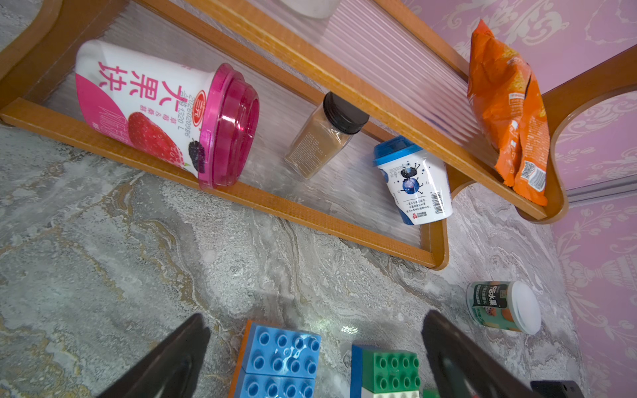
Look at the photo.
- If this image were mirrored top-to-bottom, would the blue-lidded cup seen at [412, 170] then be to the right or left of the blue block seen at [282, 353]?
- Right
- Would moving the gripper leftward in the image take it from the blue block seen at [282, 353] toward the blue-lidded cup seen at [412, 170]?
- No
- Taking image rows numbered from the bottom, is the row of the blue block seen at [282, 353] minus the row of the blue-lidded cup seen at [412, 170] positive or negative?
- Negative
